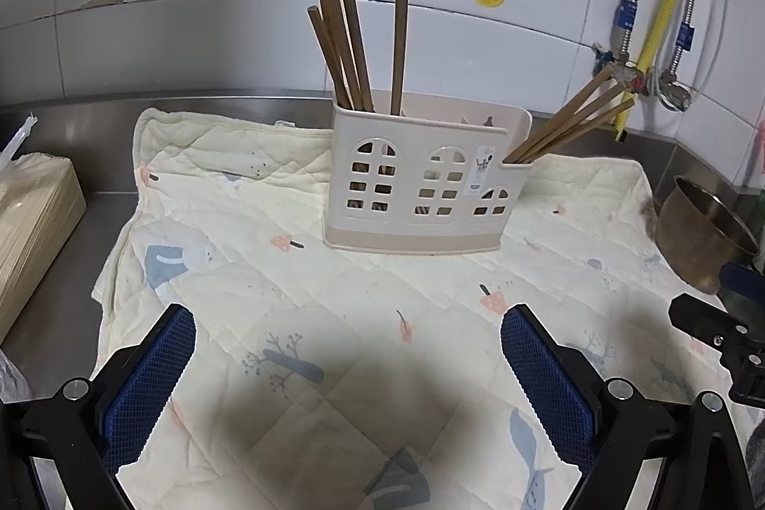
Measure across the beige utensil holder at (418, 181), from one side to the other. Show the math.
Real size ≈ 15.4 cm
Opposite edges: (421, 253), (436, 97)
Size in the image = sqrt((436 - 421)^2 + (253 - 97)^2) = 157 px
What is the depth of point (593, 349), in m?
0.278
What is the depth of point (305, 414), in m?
0.224
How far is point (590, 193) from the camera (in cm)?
48.7
